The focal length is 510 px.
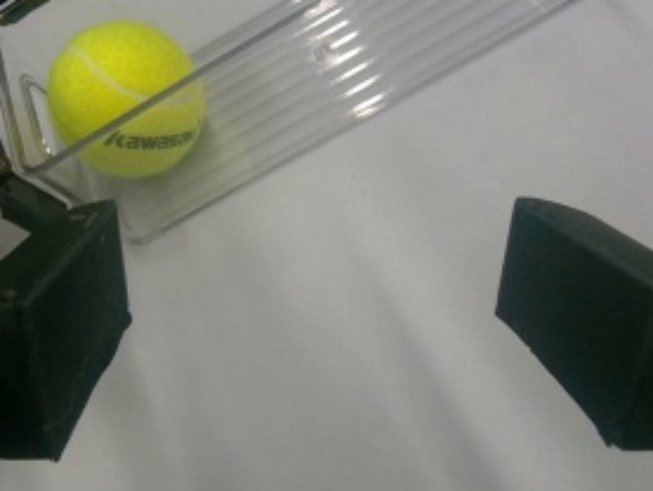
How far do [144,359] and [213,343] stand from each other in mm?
32

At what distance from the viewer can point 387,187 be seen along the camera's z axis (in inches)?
8.86

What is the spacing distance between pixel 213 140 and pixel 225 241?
56 millimetres

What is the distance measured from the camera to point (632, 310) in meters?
0.074

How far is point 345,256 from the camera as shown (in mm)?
217

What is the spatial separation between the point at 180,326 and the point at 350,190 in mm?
95

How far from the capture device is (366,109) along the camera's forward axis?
24.2 centimetres

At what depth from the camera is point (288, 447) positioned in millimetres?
191

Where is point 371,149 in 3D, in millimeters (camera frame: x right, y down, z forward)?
(20, -43, 234)

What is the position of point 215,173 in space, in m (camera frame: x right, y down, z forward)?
(-0.054, -0.035, 0.245)

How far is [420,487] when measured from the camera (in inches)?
6.99

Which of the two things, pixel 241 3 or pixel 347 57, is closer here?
pixel 347 57

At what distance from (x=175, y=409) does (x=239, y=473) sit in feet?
0.122

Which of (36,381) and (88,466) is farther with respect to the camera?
(88,466)

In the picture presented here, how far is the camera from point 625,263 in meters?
0.077

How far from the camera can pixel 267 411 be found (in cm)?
19.8

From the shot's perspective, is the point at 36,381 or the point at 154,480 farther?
the point at 154,480
